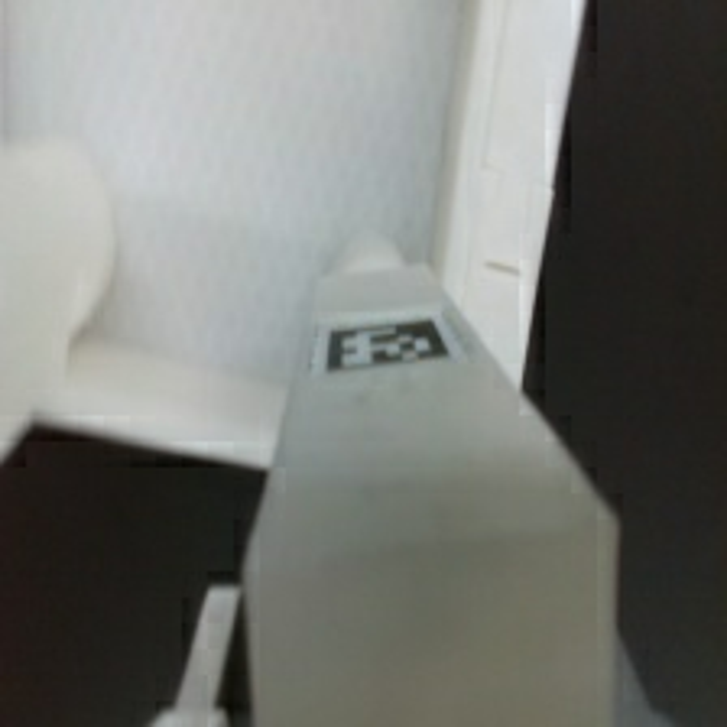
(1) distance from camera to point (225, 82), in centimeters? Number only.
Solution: 16.5
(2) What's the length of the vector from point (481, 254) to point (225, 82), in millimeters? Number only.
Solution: 87
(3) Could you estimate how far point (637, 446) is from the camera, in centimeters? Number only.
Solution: 19.7
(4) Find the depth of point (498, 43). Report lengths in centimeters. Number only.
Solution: 14.2
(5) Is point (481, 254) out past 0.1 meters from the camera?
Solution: Yep.
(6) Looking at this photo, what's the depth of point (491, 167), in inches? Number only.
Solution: 5.8
